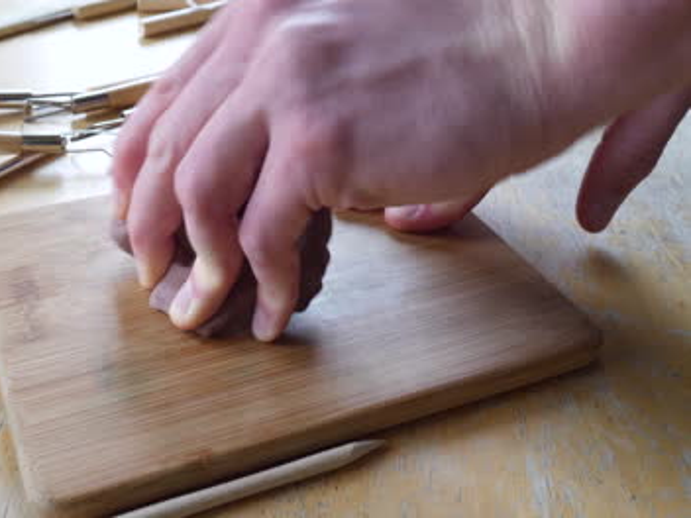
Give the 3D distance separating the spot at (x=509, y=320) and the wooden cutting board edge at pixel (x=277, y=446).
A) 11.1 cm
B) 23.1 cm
A
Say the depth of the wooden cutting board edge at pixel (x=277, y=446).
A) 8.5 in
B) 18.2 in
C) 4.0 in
B
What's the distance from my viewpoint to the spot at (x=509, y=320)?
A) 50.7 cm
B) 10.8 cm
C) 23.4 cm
A
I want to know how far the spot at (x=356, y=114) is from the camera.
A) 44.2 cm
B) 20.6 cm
A
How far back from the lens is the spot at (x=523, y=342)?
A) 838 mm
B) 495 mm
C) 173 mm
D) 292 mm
B
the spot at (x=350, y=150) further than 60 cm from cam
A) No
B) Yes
A
